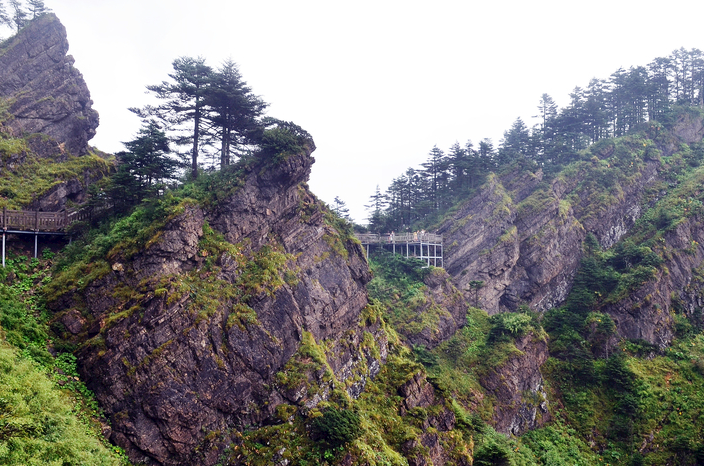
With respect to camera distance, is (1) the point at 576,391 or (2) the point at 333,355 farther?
(1) the point at 576,391

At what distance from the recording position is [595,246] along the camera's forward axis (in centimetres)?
5063

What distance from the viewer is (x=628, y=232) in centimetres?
5251

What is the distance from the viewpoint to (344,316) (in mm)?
34266

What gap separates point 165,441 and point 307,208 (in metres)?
18.1

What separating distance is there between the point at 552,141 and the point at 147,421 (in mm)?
55977

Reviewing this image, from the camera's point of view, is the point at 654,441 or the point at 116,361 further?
the point at 654,441

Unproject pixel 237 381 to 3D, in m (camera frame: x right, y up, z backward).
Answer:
(-6.30, -8.17, -27.29)

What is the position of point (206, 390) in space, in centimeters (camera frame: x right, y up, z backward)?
(-774, -838, -2642)

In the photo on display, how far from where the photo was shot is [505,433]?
1485 inches

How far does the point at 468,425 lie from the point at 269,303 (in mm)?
15581

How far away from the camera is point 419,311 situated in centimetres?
4398

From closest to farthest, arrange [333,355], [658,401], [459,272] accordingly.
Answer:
[333,355], [658,401], [459,272]

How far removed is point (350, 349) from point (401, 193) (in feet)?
105

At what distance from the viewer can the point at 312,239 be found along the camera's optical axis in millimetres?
35471

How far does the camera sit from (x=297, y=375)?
94.2ft

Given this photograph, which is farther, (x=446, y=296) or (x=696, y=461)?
(x=446, y=296)

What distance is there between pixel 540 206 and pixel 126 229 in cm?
4102

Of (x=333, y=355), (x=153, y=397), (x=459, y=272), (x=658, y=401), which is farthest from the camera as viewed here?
(x=459, y=272)

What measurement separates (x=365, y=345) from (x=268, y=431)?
9.88 metres

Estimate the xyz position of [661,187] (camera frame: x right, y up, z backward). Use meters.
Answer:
(34.57, 5.07, -54.72)

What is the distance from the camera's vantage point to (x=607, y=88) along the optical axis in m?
65.7

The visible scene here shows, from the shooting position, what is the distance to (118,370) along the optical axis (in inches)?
1000
